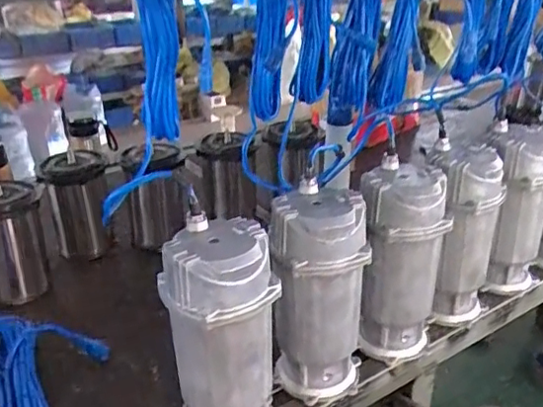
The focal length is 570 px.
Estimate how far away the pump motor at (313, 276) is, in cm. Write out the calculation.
Opposite edges: (312, 176), (322, 399)
Actual span ≈ 31.9 cm
Span in pixels = √((322 − 312)² + (399 − 176)²) = 223 px
Distance = focal length × actual span ÷ span in pixels = 570 × 31.9 ÷ 223 = 81.5 cm
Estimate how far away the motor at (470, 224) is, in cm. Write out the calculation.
Opposite edges: (463, 143), (470, 320)
Actual span ≈ 29.5 cm
Span in pixels = √((470 − 463)² + (320 − 143)²) = 177 px
Distance = focal length × actual span ÷ span in pixels = 570 × 29.5 ÷ 177 = 95.0 cm
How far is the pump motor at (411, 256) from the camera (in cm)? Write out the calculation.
Opposite edges: (394, 153), (391, 360)
Actual span ≈ 32.0 cm
Span in pixels = √((394 − 391)² + (360 − 153)²) = 207 px
Distance = focal length × actual span ÷ span in pixels = 570 × 32.0 ÷ 207 = 88.1 cm
